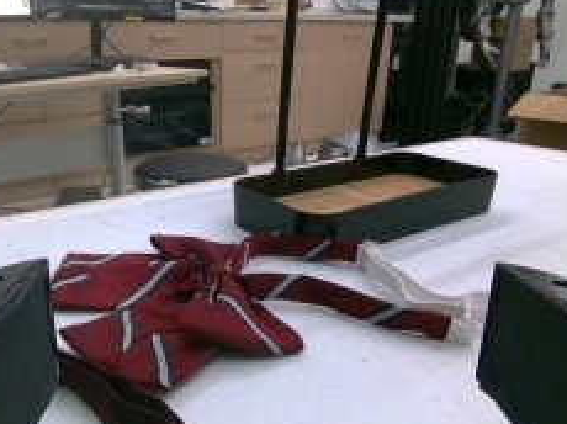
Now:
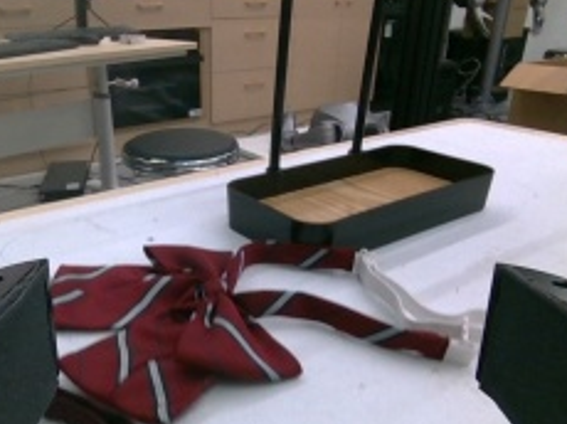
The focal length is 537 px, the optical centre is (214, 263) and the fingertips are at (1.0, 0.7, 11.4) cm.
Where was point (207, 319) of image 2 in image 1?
[210, 297]
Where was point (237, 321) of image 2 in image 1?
[241, 299]
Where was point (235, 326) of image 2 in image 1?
[238, 302]
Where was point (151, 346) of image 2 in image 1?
[155, 322]
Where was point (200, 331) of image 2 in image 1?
[203, 308]
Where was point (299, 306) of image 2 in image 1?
[302, 290]
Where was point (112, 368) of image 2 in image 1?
[115, 340]
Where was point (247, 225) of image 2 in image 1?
[252, 221]
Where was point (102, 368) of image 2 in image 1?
[105, 340]
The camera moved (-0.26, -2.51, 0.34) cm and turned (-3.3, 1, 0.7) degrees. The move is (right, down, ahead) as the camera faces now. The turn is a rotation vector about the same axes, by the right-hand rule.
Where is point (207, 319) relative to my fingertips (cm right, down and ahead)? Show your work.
In image 1: (210, 297)
Lens distortion: small
Without the rotation = (210, 297) rotated by (3.3, -1, -0.7) degrees = (201, 266)
Shift in y = 266 - 319 = -53 px
Pixels from centre = 266 - 263 = 3 px
Depth = (focal length · move down - pixels from centre · move ahead) / shift = (537 · (-2.51) - 3 · 0.34) / (-53) = (-1347.87 - 1.02) / (-53) = -1348.89 / (-53) = 25.5 cm
Right of the camera = (x - centre x) · depth / focal length = (207 - 214) · 25.5 / 537 = -0.3 cm
Down from the camera = (y - centre y) · depth / focal length = (319 - 263) · 25.5 / 537 = 2.7 cm
Offset = (right, down, depth) - fingertips = (-0.3, 2.7, 25.5) - (1.0, 0.7, 11.4) = (-1.3, 2.0, 14.1) cm
Between the fingers? no
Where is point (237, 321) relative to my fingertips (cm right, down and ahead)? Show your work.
In image 1: (241, 299)
Lens distortion: small
Without the rotation = (241, 299) rotated by (3.3, -1, -0.7) degrees = (232, 268)
Shift in y = 268 - 321 = -53 px
Pixels from centre = 268 - 263 = 5 px
Depth = (focal length · move down - pixels from centre · move ahead) / shift = (537 · (-2.51) - 5 · 0.34) / (-53) = (-1347.87 - 1.7) / (-53) = -1349.57 / (-53) = 25.5 cm
Right of the camera = (x - centre x) · depth / focal length = (237 - 214) · 25.5 / 537 = 1.1 cm
Down from the camera = (y - centre y) · depth / focal length = (321 - 263) · 25.5 / 537 = 2.8 cm
Offset = (right, down, depth) - fingertips = (1.1, 2.8, 25.5) - (1.0, 0.7, 11.4) = (0.1, 2.1, 14.1) cm
Between the fingers? no
